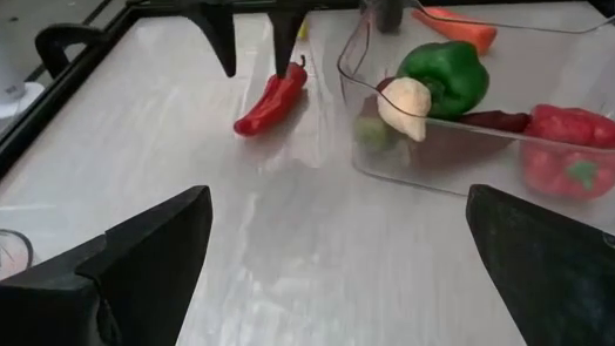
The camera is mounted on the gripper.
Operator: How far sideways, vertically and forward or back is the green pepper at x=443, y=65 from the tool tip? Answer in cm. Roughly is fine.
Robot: 11 centimeters to the right, then 0 centimeters up, then 23 centimeters forward.
